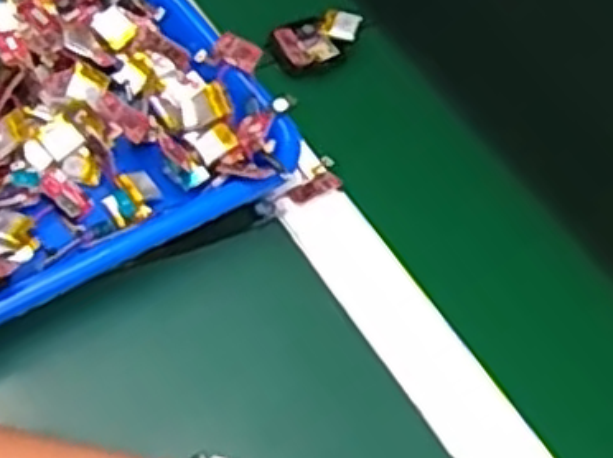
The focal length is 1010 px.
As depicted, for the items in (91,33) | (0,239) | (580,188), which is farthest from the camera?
(580,188)

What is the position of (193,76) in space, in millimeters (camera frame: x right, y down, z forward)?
(-63, -85, 557)

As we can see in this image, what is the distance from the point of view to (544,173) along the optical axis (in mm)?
1381

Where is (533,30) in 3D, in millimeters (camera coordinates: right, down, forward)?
(295, -261, 1347)

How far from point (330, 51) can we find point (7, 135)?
21.3 centimetres

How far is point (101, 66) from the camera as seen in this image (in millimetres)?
544

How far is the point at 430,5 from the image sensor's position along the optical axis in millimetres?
1406

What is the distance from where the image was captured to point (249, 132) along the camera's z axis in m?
0.518

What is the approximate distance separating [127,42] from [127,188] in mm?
98

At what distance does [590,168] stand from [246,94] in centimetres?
92.0

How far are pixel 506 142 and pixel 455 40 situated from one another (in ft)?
0.512

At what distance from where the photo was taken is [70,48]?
53.3 cm

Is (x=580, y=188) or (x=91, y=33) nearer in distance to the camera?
(x=91, y=33)

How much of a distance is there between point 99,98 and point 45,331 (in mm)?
126

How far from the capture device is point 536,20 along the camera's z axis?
1.341 m

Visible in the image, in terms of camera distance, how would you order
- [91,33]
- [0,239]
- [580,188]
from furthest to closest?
[580,188]
[91,33]
[0,239]

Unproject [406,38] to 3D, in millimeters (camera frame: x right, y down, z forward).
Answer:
(138, -266, 1414)

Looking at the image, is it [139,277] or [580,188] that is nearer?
[139,277]

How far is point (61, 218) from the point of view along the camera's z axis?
19.92 inches

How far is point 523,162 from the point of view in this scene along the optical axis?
4.565ft

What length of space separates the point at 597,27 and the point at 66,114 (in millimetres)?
948

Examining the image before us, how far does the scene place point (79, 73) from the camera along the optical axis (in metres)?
0.530
